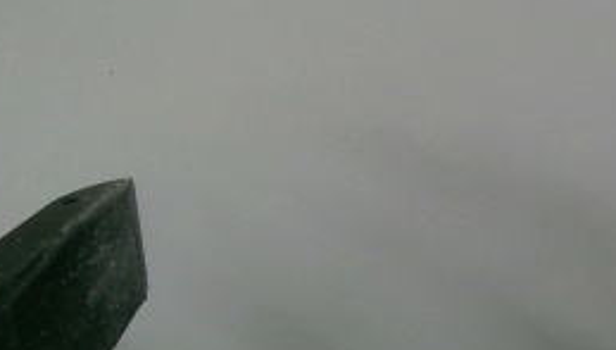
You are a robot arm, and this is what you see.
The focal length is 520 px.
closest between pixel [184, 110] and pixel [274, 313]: pixel [274, 313]
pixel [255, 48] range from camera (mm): 179
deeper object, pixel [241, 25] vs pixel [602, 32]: pixel [241, 25]
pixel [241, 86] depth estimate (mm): 168
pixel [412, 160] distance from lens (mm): 140
